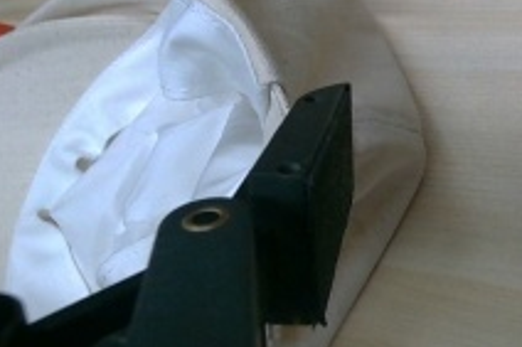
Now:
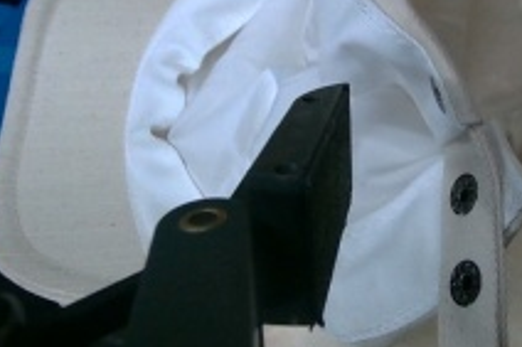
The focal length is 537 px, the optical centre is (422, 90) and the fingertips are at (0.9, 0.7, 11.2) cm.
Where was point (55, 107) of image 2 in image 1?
out of view
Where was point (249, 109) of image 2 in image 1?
[130, 172]
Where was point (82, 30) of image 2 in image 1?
out of view
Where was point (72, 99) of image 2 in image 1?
out of view
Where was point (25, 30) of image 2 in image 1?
out of view
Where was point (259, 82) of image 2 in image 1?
[143, 145]
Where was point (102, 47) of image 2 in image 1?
[7, 141]
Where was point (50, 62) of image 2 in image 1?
out of view
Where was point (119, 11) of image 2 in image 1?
[29, 104]
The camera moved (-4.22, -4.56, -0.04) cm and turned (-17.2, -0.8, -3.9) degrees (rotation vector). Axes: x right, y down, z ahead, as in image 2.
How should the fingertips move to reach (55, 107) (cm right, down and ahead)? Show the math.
Same point in image 1: out of view, so can't triangulate
Estimated depth ≈ 24.7 cm
Right of the camera ≈ -17.1 cm
Down from the camera ≈ 0.8 cm
From the fingertips = (right, down, depth) - fingertips = (-17.1, 0.8, 24.7) - (0.9, 0.7, 11.2) = (-18.0, 0.1, 13.5) cm
Would the fingertips close on that exact spot? no
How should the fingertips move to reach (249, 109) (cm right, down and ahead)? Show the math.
Same point in image 1: (130, 172)
Lens distortion: small
Corrected for the turn = (130, 172) rotated by (17.2, 0.8, 3.9) degrees = (139, -10)
Parallax in y = -10 - 109 = -119 px
Pixels from centre = -10 - 90 = -100 px
Depth = (focal length · move down - pixels from centre · move ahead) / parallax = (537 · (-4.56) - (-100) · (-0.04)) / (-119) = (-2448.72 - 4) / (-119) = -2452.72 / (-119) = 20.6 cm
Right of the camera = (x - centre x) · depth / focal length = (249 - 422) · 20.6 / 537 = -6.6 cm
Down from the camera = (y - centre y) · depth / focal length = (109 - 90) · 20.6 / 537 = 0.7 cm
From the fingertips = (right, down, depth) - fingertips = (-6.6, 0.7, 20.6) - (0.9, 0.7, 11.2) = (-7.5, 0.0, 9.4) cm
Would the fingertips close on that exact spot? no
